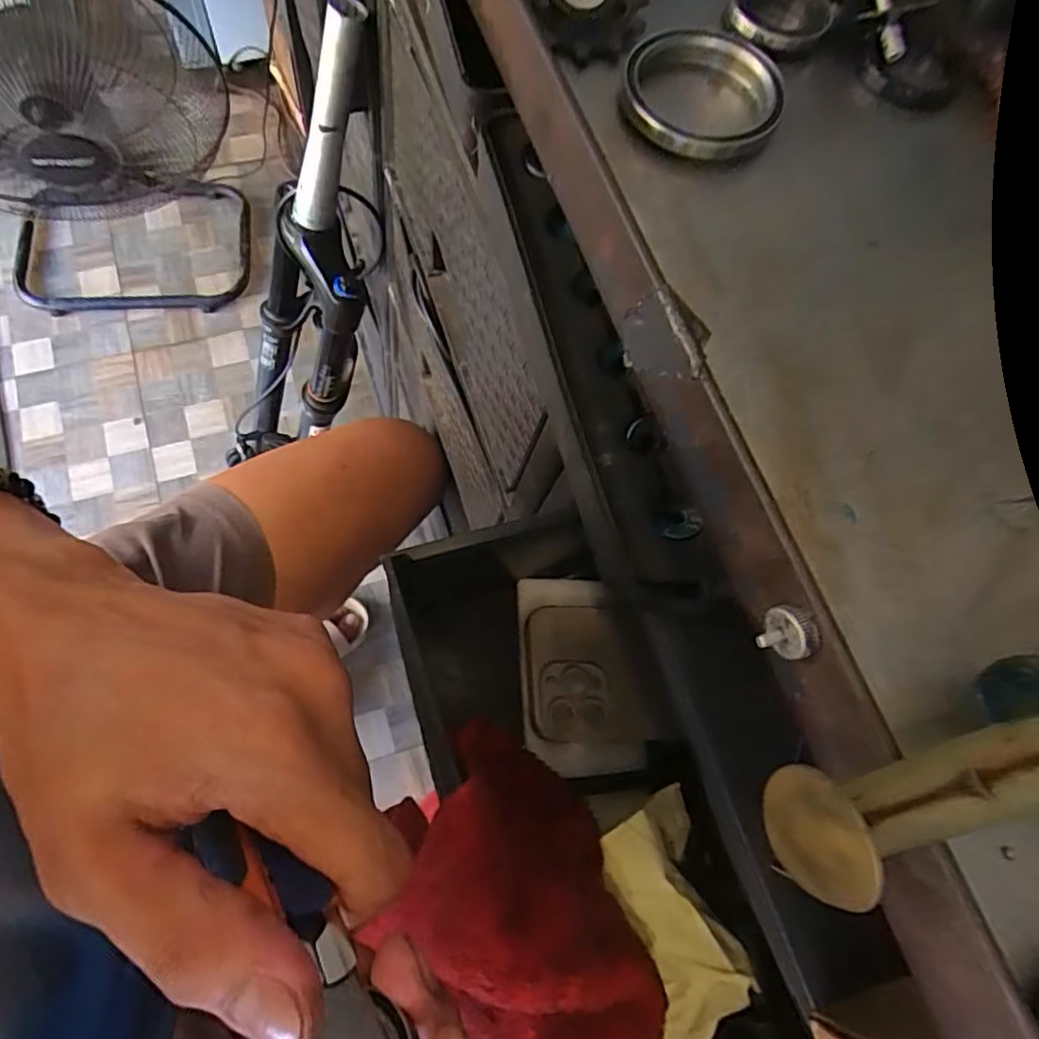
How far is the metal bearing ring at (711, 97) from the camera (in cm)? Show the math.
Edges: (617, 98), (785, 97)
Actual span ≈ 5.2 cm
Span in pixels = sqrt((785 - 617)^2 + (98 - 97)^2) = 168 px
Focal length ≈ 630 px
Depth = focal length * actual span / span in pixels = 630 * 5.2 / 168 = 19.5 cm
